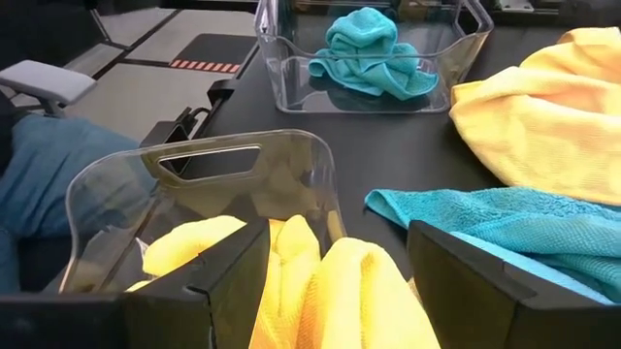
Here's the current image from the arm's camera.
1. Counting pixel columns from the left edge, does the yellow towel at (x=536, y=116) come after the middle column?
yes
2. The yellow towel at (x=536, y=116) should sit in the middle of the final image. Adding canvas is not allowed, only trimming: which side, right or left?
left
